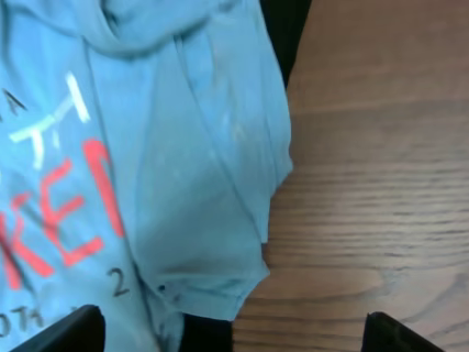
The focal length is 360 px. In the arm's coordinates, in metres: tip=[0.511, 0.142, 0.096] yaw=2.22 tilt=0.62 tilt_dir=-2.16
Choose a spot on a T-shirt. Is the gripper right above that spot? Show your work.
T-shirt: at (121, 128)
Spot straight below the gripper: (276, 284)
Offset right in the picture ≈ -0.084 m
Offset up in the picture ≈ 0.085 m
Picture right, in the arm's axes = (cos(yaw), sin(yaw)) = (cos(2.22), sin(2.22)) = (-0.605, 0.797)
Picture up, in the arm's axes = (-sin(yaw), cos(yaw)) = (-0.797, -0.605)
Move = offset right * picture right + offset up * picture up = -0.084 * (-0.605, 0.797) + 0.085 * (-0.797, -0.605) = (-0.017, -0.118) m
Target = tip + move = (0.511, 0.142) + (-0.017, -0.118) = (0.494, 0.024) m
Distance to move = sqrt((-0.017)^2 + (-0.118)^2) = 0.119 m
Lined up (within 0.02 m)? 0.119 >= 0.02, so no
